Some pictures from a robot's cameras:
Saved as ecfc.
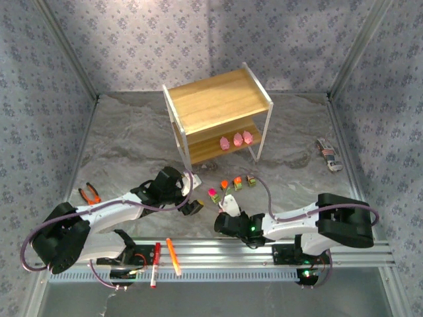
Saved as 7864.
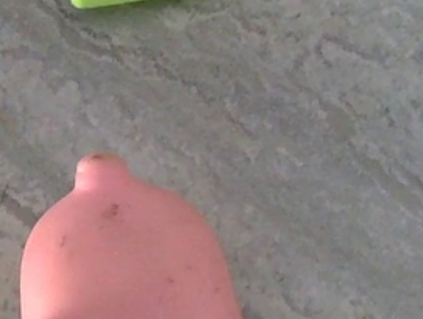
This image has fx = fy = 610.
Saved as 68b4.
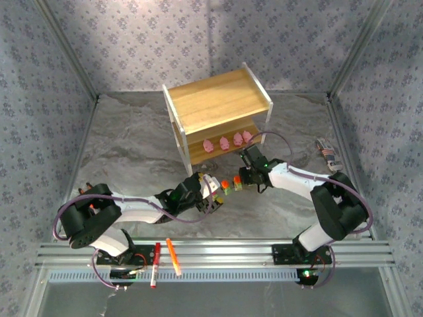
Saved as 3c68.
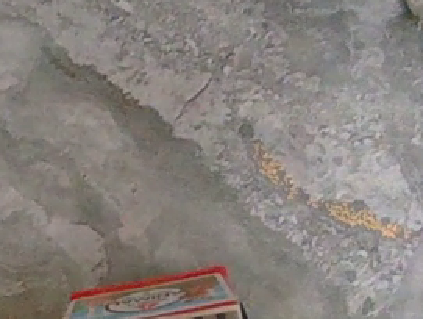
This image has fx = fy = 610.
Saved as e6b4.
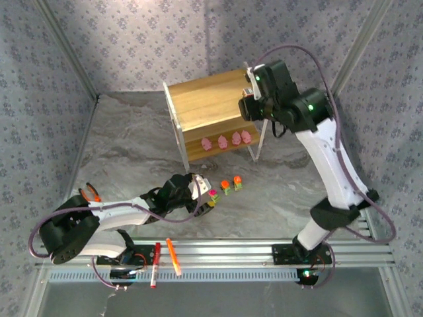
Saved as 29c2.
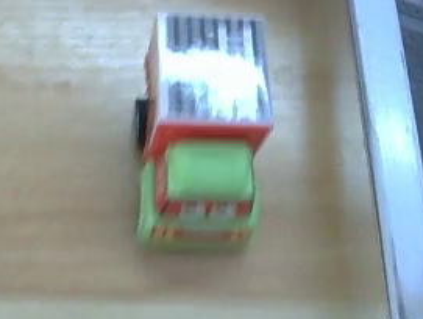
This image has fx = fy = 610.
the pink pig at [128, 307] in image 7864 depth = 7 centimetres
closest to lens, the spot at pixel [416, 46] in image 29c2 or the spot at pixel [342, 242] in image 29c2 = the spot at pixel [342, 242] in image 29c2
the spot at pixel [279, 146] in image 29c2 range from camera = 17 centimetres
